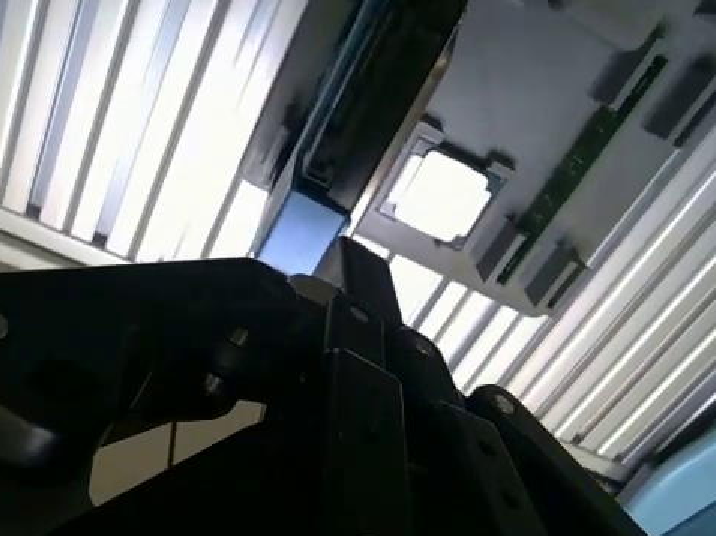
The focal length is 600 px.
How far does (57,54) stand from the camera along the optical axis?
0.985 feet

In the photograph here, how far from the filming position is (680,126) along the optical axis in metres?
0.30

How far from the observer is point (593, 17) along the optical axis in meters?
0.17

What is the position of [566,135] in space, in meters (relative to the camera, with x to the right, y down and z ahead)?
(0.110, -0.069, 0.322)

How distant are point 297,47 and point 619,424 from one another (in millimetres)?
336

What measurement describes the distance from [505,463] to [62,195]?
31.7 centimetres

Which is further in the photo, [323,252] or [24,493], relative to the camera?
[323,252]

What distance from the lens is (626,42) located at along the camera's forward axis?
0.17 m

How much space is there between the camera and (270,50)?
0.30 metres

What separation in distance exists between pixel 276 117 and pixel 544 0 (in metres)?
0.14

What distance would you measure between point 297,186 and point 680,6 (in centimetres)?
23.5

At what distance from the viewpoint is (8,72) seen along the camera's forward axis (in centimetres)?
30.3

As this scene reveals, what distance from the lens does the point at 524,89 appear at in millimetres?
311

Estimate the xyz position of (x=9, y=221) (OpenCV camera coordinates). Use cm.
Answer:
(-20.5, -2.7, 33.9)

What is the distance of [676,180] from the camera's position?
34.6 cm

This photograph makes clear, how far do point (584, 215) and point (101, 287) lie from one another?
30.7 cm

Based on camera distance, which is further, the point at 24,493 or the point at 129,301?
the point at 129,301

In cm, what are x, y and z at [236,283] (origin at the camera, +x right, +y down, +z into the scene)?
(-2.2, 0.3, 10.7)

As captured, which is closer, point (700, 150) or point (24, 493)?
point (24, 493)

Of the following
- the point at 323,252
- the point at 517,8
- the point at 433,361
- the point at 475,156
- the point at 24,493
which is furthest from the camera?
the point at 475,156

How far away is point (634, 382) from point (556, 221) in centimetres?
16.5

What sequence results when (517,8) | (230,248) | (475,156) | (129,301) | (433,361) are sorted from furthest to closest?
(230,248), (475,156), (517,8), (433,361), (129,301)

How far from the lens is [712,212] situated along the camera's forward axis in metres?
0.36
